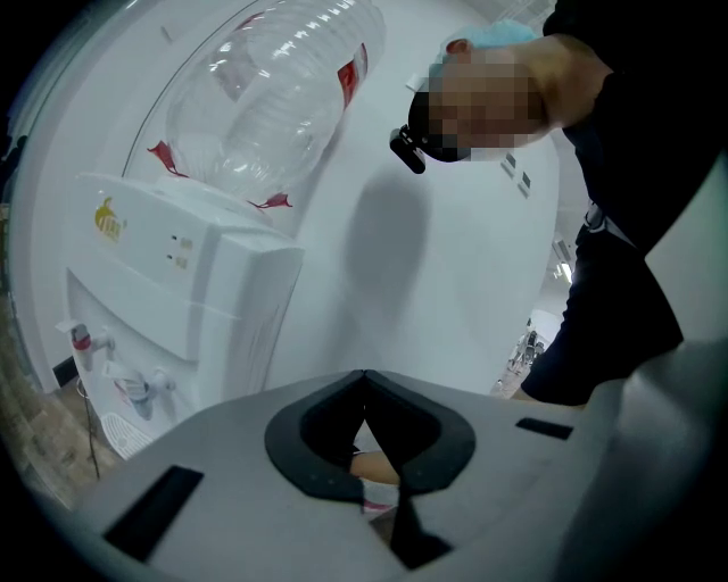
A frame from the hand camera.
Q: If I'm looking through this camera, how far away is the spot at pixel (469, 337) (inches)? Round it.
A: The depth is 21 in.
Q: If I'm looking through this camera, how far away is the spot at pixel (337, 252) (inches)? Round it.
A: The depth is 15 in.
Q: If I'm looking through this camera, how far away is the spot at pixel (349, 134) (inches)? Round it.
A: The depth is 13 in.
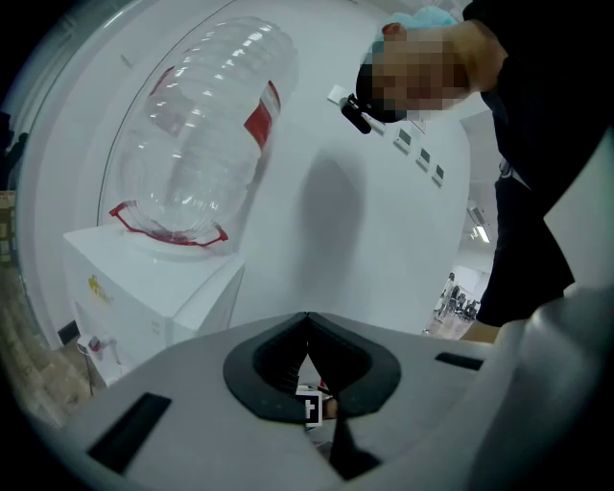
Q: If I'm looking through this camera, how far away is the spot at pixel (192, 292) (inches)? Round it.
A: The depth is 6 in.
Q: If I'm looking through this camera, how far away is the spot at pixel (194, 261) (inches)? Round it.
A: The depth is 8 in.
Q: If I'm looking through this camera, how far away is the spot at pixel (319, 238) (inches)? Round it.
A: The depth is 17 in.
